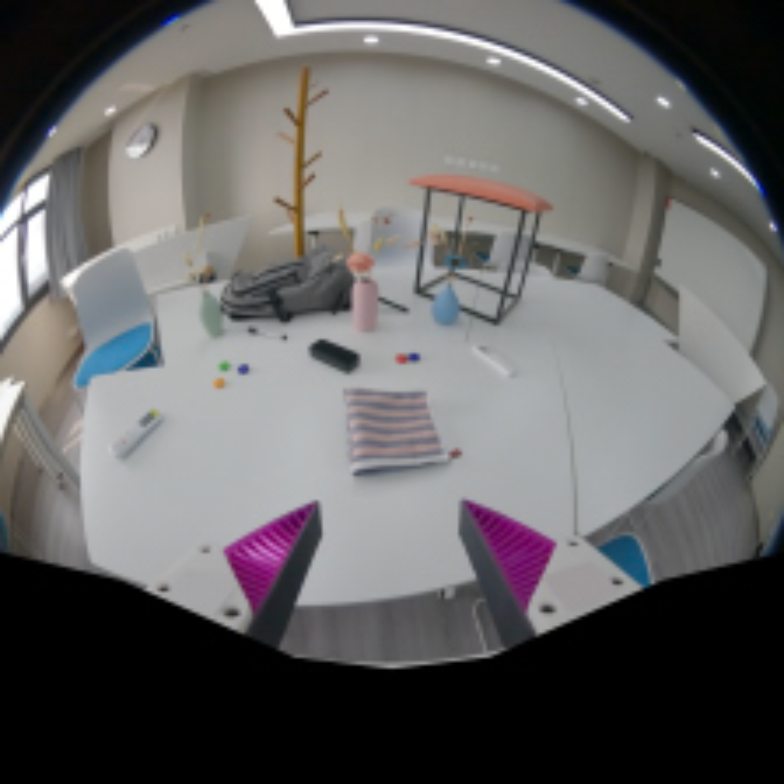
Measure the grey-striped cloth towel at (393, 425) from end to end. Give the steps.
True size: about 16.7 cm
Opposite edges: (349, 432), (432, 420)
Apparent size = sqrt((432 - 349)^2 + (432 - 420)^2) = 84 px
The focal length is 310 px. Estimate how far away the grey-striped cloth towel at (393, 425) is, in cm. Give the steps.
Distance from the camera = focal length * true size / apparent size = 310 * 16.7 / 84 = 61.6 cm
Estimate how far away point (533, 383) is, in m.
0.766
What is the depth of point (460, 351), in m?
0.848
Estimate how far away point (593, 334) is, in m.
1.061
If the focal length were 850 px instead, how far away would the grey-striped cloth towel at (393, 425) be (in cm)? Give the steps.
Distance from the camera = focal length * true size / apparent size = 850 * 16.7 / 84 = 169.0 cm
